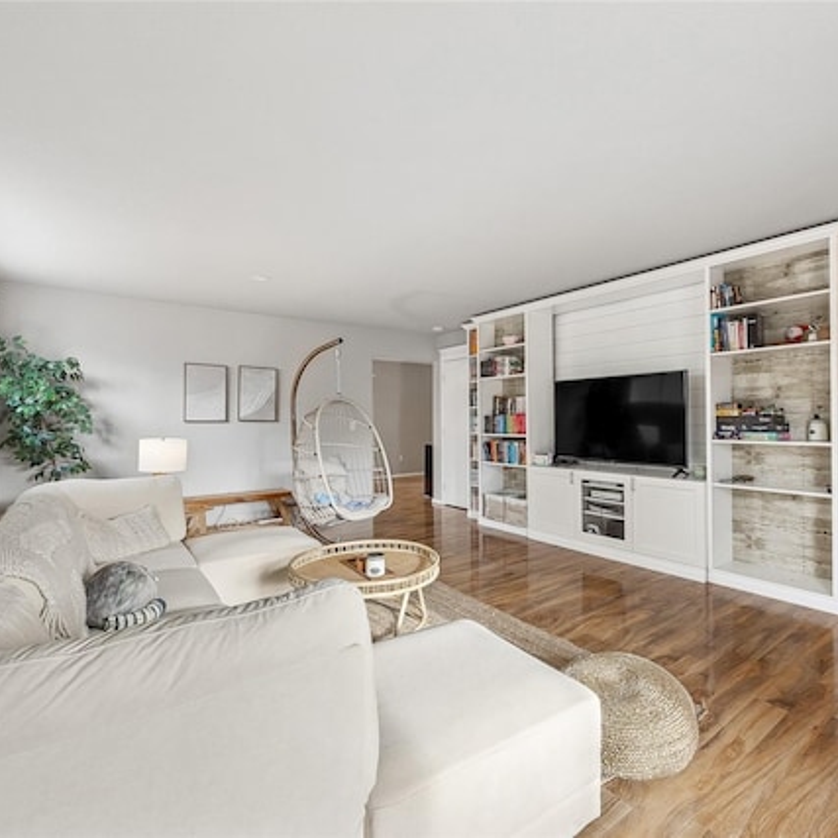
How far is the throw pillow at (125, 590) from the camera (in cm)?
190.1
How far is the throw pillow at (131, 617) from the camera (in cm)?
184.8
